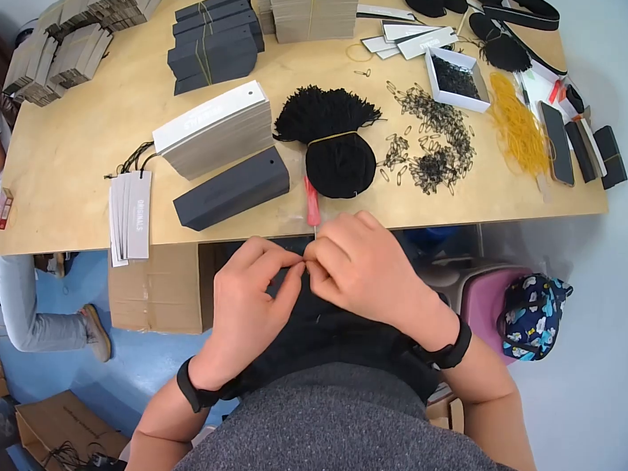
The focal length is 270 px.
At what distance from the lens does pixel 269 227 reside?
1.075 ft

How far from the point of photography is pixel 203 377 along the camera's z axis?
23.5cm

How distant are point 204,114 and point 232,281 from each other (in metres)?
0.171

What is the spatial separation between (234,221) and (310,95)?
18.8 cm

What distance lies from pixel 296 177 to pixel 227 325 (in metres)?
0.198

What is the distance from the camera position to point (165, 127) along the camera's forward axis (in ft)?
0.804

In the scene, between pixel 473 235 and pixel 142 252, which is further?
pixel 473 235

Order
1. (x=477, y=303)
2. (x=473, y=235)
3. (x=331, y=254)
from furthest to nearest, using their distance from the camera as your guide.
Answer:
(x=473, y=235) → (x=477, y=303) → (x=331, y=254)

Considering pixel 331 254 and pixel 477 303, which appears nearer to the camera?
pixel 331 254

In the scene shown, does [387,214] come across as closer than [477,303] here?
Yes

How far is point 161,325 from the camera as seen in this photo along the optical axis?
703 mm

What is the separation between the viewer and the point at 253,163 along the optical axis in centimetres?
27.0

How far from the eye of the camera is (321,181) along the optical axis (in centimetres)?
30.5

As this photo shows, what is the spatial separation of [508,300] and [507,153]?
41.0cm

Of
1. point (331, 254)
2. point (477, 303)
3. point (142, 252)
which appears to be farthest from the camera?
point (477, 303)

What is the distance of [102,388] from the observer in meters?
0.928

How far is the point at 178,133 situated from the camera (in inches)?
9.53

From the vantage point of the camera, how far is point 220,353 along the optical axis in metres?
0.229

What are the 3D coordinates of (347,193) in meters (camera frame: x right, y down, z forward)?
(0.038, -0.047, 0.298)

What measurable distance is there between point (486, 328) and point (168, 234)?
0.731m

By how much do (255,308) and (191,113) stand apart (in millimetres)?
209

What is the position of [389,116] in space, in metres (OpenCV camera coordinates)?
(0.109, -0.168, 0.351)

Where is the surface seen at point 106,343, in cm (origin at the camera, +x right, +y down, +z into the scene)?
(-99.1, 52.9, 96.0)
